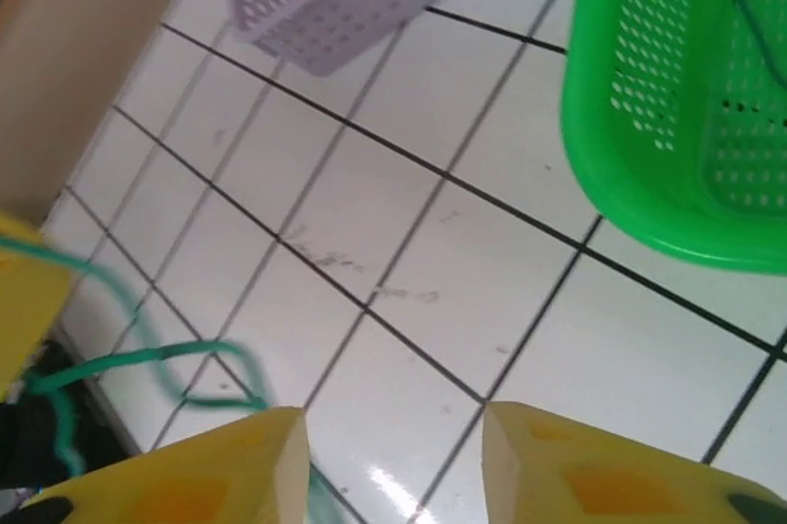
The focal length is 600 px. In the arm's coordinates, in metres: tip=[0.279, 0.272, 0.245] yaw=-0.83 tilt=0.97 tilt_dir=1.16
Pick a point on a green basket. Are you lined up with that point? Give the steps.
Green basket: pixel (718, 167)
Where the gripper would land if lowered vertically: (655, 449)
Gap right in the image: about 0.054 m
Gap up in the image: about 0.128 m
Image right, in the arm's axes = (cos(yaw), sin(yaw)) = (cos(-0.83), sin(-0.83)) = (0.675, -0.738)
Image up, in the arm's axes = (-sin(yaw), cos(yaw)) = (0.738, 0.675)
Move = gap right * image right + gap up * image up = 0.054 * (0.675, -0.738) + 0.128 * (0.738, 0.675) = (0.131, 0.047) m
New position = tip + move = (0.279, 0.272) + (0.131, 0.047) = (0.410, 0.319) m
Length of the move = sqrt(0.131^2 + 0.047^2) = 0.139 m
Lined up (within 0.02 m)? 0.139 >= 0.02, so no
